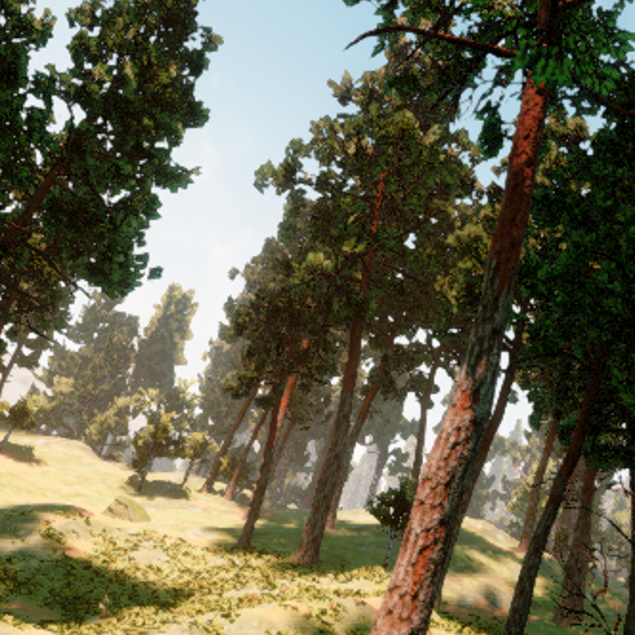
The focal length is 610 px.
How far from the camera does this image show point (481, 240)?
3535 cm

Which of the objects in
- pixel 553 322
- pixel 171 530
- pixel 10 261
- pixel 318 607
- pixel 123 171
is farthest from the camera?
pixel 171 530

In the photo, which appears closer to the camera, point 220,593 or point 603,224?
point 603,224

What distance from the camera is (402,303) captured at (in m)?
48.2

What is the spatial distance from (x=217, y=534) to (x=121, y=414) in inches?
1814

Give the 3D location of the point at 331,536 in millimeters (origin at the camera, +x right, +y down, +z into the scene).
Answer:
(1292, 15872, 44458)

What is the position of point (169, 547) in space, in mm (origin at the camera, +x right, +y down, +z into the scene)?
(-8066, 12904, 35220)

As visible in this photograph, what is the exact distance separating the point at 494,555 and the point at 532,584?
95.8ft

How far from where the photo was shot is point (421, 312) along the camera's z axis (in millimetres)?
50837

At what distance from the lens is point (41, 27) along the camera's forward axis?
26.3 meters

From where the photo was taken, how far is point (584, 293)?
66.0 feet

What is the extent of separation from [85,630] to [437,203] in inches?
1659

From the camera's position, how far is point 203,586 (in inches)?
1172

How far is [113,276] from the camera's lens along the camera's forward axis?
2639 cm

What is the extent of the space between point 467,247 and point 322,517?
18.3m

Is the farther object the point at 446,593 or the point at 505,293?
the point at 446,593

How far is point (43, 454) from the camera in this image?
61.7 m

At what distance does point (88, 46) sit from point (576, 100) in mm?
19890

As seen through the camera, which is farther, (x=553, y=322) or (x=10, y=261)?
(x=10, y=261)

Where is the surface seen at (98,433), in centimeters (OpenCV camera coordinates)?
(-2643, 1425, 7834)

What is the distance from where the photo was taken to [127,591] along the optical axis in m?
29.1

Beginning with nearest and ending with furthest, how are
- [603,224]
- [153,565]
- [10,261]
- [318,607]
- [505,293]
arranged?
1. [505,293]
2. [603,224]
3. [318,607]
4. [153,565]
5. [10,261]

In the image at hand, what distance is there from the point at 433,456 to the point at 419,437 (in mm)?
34599
